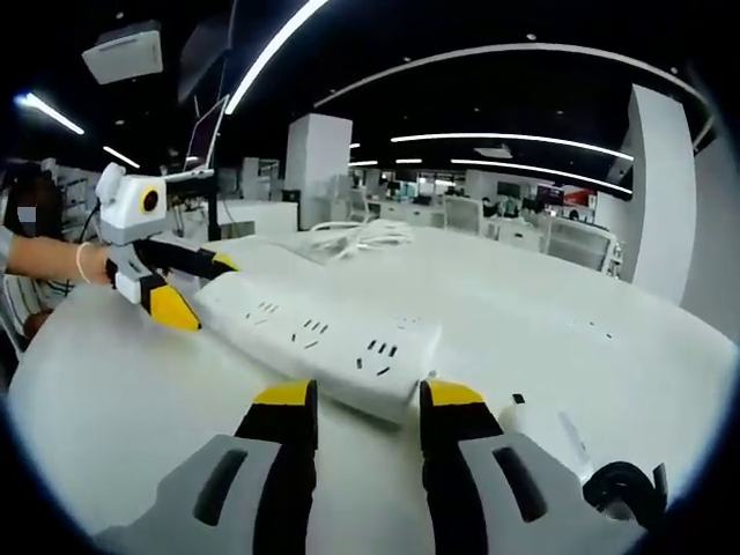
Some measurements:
the surface at (461, 223)-the surface at (384, 377) closer to camera	The surface at (384, 377).
the surface at (445, 212) depth	2.30 meters.
depth to the surface at (348, 406)	0.12 meters.
the surface at (467, 378) camera distance	0.15 meters.
direct distance the surface at (296, 118)–the surface at (445, 212)	4.13 meters.
camera depth of the surface at (437, 182)	4.67 meters.
